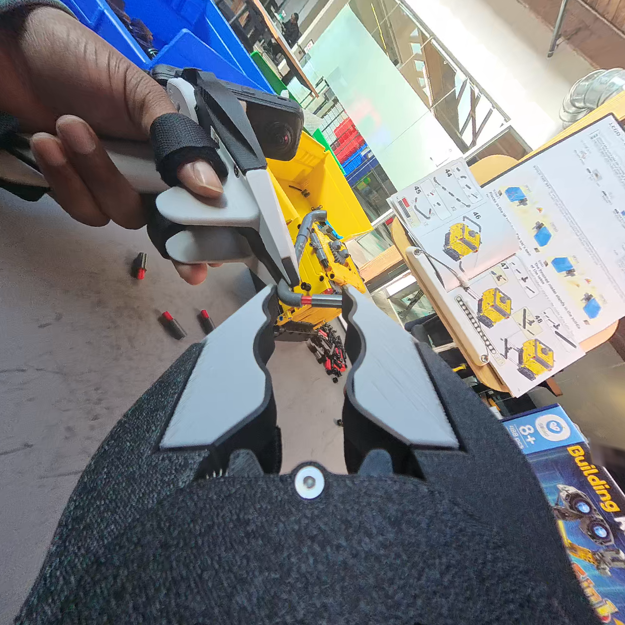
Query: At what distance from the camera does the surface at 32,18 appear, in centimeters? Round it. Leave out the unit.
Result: 12
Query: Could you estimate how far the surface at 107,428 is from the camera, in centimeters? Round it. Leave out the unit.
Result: 15
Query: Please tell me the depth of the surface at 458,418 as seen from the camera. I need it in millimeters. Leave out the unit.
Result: 68
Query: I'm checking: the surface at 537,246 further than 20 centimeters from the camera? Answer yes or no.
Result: yes
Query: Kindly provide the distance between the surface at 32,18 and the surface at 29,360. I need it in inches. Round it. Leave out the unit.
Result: 6
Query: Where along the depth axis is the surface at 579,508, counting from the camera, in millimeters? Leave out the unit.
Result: 416
